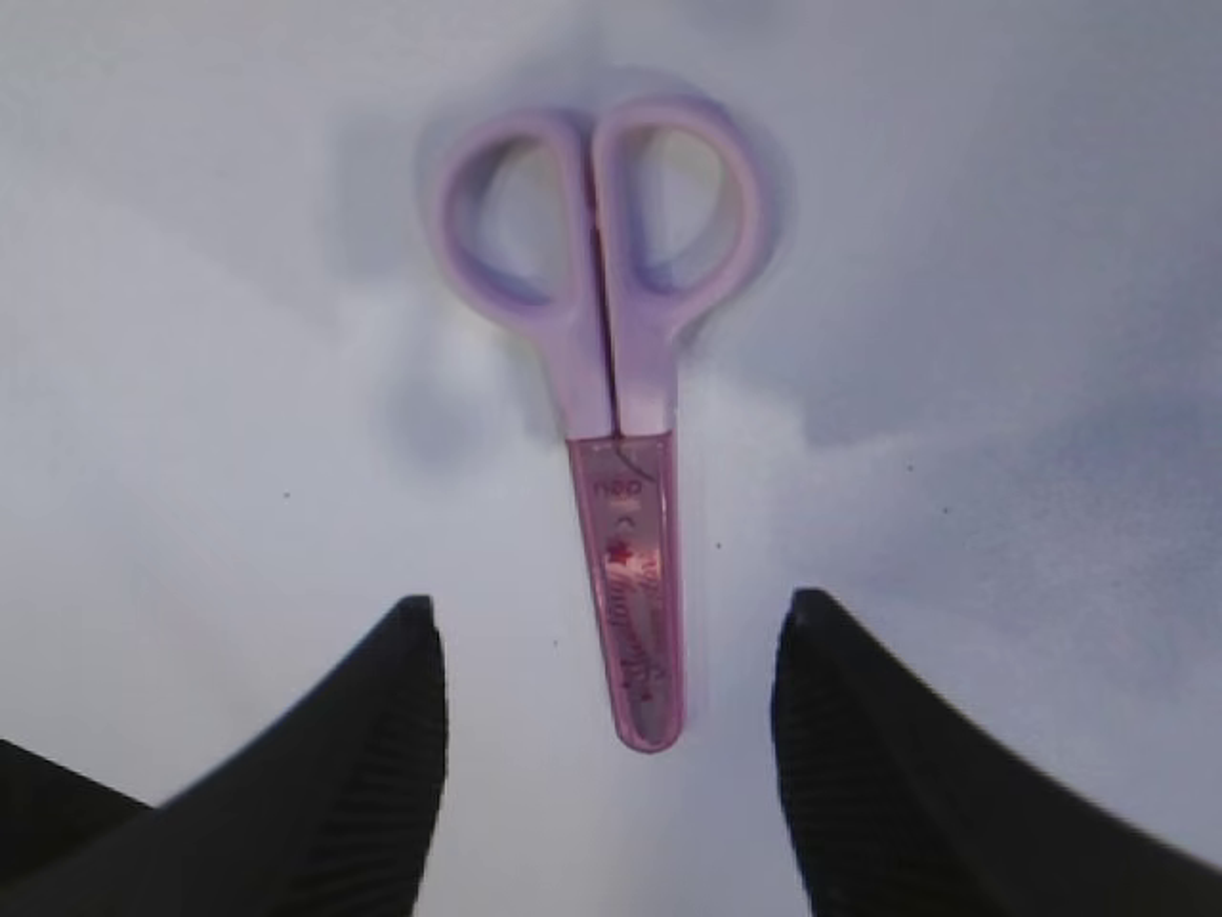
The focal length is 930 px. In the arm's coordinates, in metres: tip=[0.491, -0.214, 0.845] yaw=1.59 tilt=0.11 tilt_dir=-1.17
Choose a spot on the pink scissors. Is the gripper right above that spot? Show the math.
Pink scissors: at (606, 402)
Going straight down, the gripper lands at: (626, 453)
Error right in the image ≈ -0.004 m
Error up in the image ≈ 0.009 m
Image right, in the arm's axes = (cos(yaw), sin(yaw)) = (cos(1.59), sin(1.59)) = (-0.019, 1.000)
Image up, in the arm's axes = (-sin(yaw), cos(yaw)) = (-1.000, -0.019)
Move = error right × image right + error up × image up = -0.004 × (-0.019, 1.000) + 0.009 × (-1.000, -0.019) = (-0.009, -0.004) m
Goal = tip + move = (0.491, -0.214) + (-0.009, -0.004) = (0.482, -0.218) m
Length of the move = √((-0.009)² + (-0.004)²) = 0.010 m
Lined up (within 0.02 m)? 0.010 < 0.02, so yes
